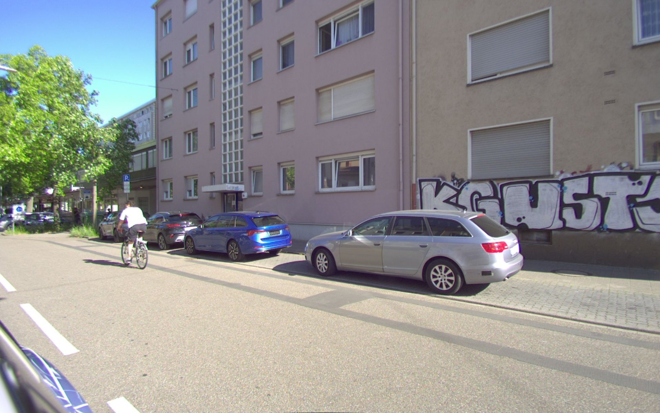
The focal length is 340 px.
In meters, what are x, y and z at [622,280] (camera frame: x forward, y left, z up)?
(6.76, -5.87, -1.43)

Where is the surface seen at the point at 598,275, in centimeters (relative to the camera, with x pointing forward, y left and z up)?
(719, -574, -142)

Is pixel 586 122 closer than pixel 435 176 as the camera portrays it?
Yes

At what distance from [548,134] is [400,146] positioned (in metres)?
4.11

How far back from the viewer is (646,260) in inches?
299

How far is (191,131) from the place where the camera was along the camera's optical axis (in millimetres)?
21354

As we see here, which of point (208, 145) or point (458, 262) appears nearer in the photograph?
point (458, 262)

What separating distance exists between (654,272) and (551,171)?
2.94 m

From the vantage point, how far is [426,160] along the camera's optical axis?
10928 mm

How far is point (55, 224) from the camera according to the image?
2675cm

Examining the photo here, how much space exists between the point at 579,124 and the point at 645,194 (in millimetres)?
2045

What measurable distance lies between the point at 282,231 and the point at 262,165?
261 inches

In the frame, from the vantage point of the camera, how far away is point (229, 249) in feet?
34.8

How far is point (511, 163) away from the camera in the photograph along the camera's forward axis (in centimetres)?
941

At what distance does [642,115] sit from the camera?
7.65 metres

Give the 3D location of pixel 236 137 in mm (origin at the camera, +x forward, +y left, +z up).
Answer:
(18406, 4728, 3549)

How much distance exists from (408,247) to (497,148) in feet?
16.7

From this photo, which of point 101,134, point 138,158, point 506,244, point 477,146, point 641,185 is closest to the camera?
point 506,244

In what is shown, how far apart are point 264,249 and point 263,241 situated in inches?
9.5

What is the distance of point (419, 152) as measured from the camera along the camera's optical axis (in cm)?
1109

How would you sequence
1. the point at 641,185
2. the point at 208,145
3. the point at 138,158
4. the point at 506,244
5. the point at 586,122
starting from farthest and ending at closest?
the point at 138,158, the point at 208,145, the point at 586,122, the point at 641,185, the point at 506,244

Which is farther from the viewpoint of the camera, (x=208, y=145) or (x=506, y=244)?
(x=208, y=145)

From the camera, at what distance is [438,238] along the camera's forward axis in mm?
6171
